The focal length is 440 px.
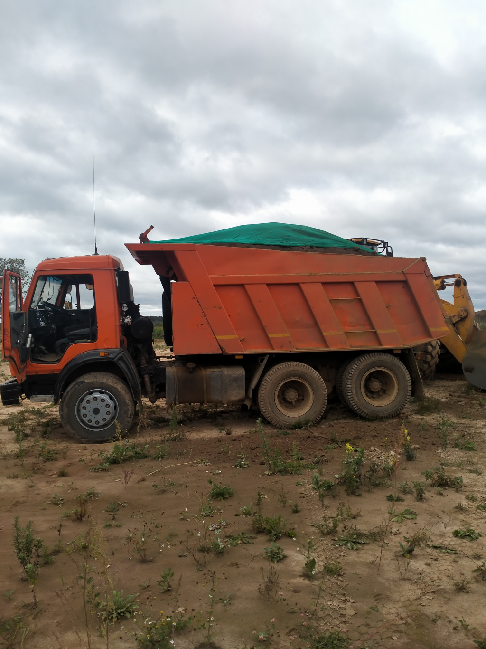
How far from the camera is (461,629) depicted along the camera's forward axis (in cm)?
257

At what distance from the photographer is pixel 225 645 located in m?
2.48

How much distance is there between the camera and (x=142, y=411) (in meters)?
6.82

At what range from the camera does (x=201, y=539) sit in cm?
361

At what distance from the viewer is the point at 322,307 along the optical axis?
22.9 feet

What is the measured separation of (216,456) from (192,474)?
2.20 ft

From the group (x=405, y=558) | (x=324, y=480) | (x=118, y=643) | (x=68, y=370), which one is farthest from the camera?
(x=68, y=370)

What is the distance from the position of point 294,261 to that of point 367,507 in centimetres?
385

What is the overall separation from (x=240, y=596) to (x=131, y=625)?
2.27 feet

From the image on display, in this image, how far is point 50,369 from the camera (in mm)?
6578

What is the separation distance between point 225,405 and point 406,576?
227 inches

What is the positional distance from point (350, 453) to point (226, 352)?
2.44 m

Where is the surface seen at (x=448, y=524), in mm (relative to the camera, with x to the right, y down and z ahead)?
(1743, 1695, 3764)

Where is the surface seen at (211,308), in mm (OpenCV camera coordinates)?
(-475, -240, 6691)

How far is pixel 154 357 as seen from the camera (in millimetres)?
7375

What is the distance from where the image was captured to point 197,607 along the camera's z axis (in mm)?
2775

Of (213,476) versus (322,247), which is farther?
(322,247)

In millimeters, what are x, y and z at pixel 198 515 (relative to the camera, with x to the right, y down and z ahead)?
(-406, 1743, 4062)

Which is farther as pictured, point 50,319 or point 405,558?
point 50,319

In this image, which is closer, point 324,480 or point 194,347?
point 324,480

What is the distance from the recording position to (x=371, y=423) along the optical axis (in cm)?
711

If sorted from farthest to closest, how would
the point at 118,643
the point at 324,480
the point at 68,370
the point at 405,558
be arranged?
1. the point at 68,370
2. the point at 324,480
3. the point at 405,558
4. the point at 118,643

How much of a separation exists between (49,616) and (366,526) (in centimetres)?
248
